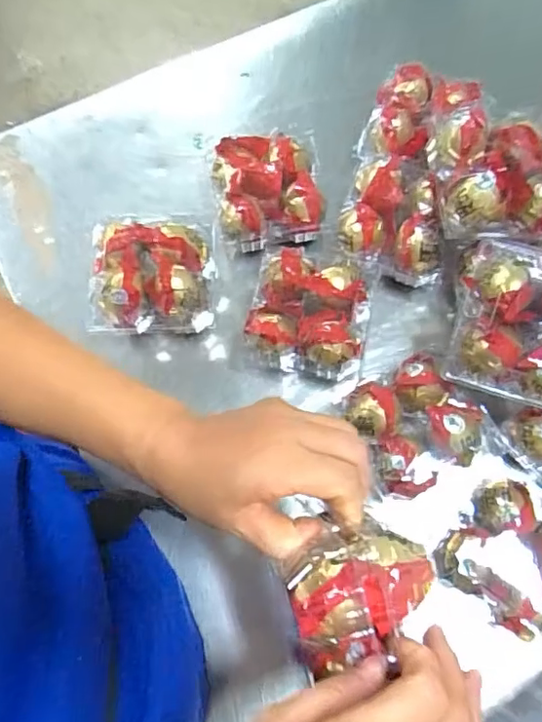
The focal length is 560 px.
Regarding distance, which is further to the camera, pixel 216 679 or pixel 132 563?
pixel 216 679

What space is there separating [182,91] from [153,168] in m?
0.111

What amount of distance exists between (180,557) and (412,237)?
0.360 metres

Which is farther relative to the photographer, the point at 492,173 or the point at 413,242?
the point at 413,242

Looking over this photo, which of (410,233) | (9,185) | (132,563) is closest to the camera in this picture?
(132,563)

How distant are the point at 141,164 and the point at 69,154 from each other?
0.080 meters

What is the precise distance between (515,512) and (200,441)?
273mm

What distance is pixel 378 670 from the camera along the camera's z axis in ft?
0.792

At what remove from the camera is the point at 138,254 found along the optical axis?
0.517 m

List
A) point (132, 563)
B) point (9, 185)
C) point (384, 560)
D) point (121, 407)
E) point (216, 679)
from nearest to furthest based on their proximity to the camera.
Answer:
point (384, 560) < point (121, 407) < point (132, 563) < point (216, 679) < point (9, 185)

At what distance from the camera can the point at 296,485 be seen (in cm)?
27.3

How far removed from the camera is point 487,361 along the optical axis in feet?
1.388

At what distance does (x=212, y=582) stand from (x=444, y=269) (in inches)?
14.06

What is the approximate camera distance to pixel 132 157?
641mm

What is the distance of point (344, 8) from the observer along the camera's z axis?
0.701 metres

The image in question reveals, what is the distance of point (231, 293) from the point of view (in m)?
0.581

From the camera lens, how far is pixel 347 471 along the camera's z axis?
0.901 ft

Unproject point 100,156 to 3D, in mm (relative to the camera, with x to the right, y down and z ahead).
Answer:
(-186, -225, 642)

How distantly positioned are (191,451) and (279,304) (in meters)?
0.256

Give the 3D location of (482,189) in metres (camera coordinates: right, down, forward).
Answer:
(0.176, -0.141, 0.457)

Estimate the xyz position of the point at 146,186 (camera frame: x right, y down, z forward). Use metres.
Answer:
(-0.134, -0.191, 0.633)

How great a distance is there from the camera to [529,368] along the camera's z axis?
41.1 centimetres
